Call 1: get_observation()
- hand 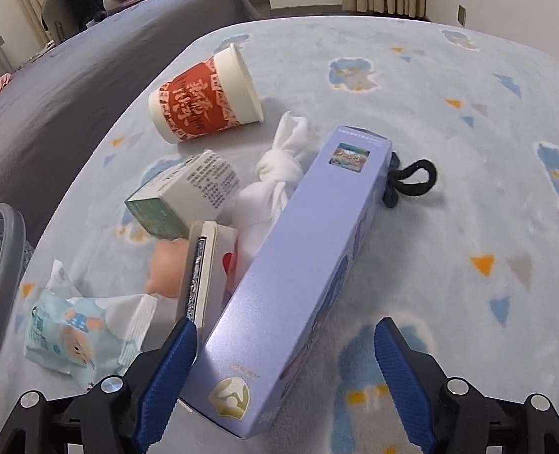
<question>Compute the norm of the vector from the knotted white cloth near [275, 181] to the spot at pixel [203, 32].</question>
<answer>1014 millimetres.</answer>
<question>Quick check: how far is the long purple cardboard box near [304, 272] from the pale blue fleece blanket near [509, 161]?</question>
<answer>201 millimetres.</answer>
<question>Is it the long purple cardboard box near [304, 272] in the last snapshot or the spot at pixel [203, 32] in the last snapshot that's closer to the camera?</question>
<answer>The long purple cardboard box near [304, 272] in the last snapshot.</answer>
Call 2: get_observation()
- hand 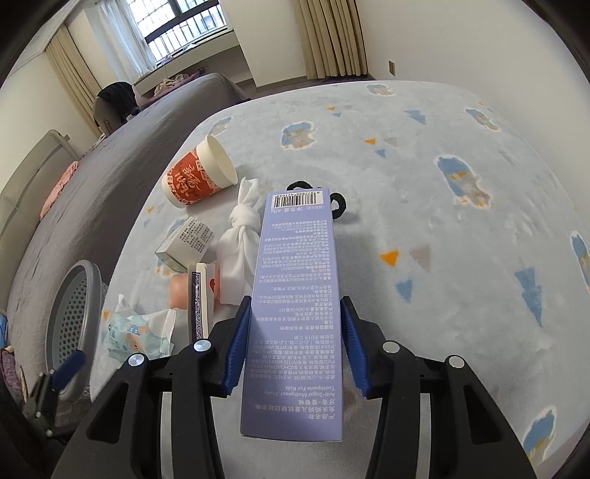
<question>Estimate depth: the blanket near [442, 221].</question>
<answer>176 millimetres.</answer>
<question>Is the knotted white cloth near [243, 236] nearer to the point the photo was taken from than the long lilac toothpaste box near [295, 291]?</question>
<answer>No.</answer>
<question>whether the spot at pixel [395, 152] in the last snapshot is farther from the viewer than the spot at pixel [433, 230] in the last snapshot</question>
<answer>Yes.</answer>
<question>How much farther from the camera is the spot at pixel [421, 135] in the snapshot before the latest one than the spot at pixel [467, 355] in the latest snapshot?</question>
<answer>101 millimetres.</answer>
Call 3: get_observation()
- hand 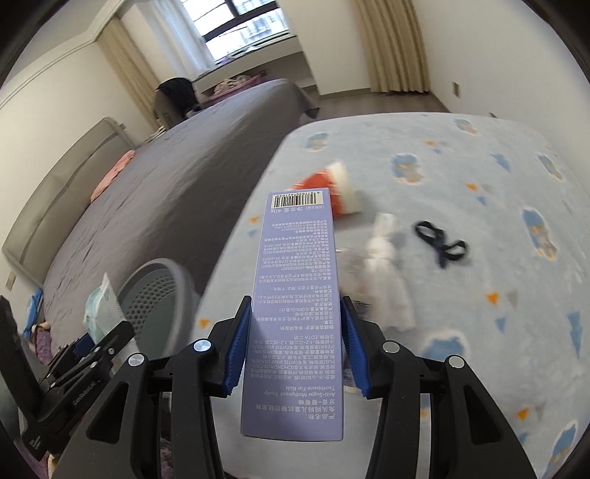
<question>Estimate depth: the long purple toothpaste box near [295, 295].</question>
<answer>108 millimetres.</answer>
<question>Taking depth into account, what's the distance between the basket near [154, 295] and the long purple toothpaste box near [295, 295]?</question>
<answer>443 millimetres.</answer>
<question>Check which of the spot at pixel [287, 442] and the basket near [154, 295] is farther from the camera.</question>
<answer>The basket near [154, 295].</answer>
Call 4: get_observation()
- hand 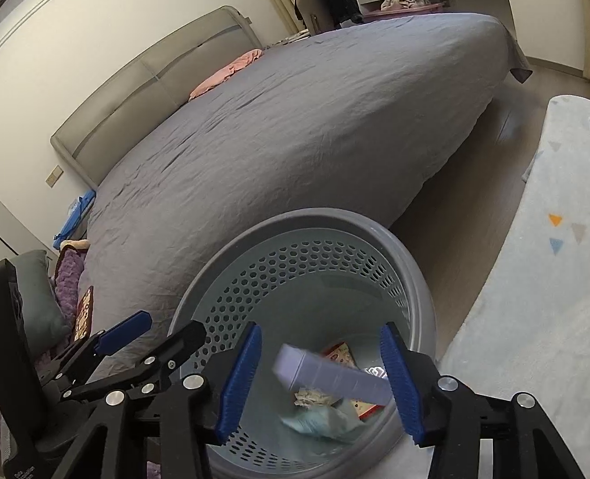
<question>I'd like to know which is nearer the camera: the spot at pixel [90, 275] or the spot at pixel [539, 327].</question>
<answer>The spot at pixel [539, 327].</answer>
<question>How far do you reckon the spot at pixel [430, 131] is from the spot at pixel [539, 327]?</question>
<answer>522 millimetres.</answer>
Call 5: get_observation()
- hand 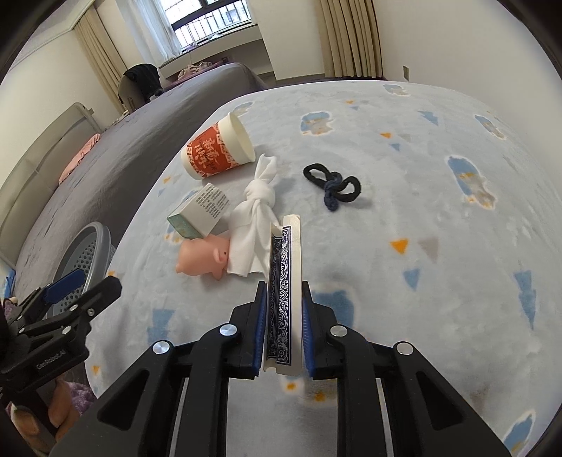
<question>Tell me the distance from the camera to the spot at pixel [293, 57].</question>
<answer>1523 millimetres.</answer>
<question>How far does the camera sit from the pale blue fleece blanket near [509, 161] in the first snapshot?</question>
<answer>189 millimetres.</answer>
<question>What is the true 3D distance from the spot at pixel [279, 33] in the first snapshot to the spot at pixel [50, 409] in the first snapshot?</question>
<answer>490 millimetres.</answer>
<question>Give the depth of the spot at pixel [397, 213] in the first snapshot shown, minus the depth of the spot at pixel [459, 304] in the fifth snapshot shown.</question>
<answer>63 millimetres.</answer>
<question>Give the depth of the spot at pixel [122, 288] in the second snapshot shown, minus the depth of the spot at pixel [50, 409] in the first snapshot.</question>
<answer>174 millimetres.</answer>
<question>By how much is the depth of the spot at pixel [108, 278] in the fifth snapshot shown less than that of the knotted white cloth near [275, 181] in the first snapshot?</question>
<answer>59 millimetres.</answer>
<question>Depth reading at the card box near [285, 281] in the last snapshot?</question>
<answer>108 millimetres.</answer>
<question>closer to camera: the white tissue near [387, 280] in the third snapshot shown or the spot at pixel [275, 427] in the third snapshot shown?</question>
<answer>The spot at pixel [275, 427] in the third snapshot shown.</answer>
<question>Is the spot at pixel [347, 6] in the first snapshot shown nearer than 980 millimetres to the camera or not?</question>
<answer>No.</answer>
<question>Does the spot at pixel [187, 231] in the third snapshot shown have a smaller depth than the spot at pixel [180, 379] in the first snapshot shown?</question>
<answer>No.</answer>
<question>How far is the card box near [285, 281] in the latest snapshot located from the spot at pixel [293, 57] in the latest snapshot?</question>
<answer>2278 millimetres.</answer>
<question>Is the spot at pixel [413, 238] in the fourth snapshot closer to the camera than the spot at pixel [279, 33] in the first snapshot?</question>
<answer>No.</answer>
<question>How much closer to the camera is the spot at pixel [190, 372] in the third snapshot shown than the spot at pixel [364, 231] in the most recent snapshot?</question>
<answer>112 millimetres.</answer>
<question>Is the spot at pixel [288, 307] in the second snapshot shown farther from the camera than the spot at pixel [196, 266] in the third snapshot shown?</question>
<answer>No.</answer>
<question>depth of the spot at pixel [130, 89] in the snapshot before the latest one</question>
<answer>1651 millimetres.</answer>
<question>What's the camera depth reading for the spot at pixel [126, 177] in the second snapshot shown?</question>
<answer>520 millimetres.</answer>
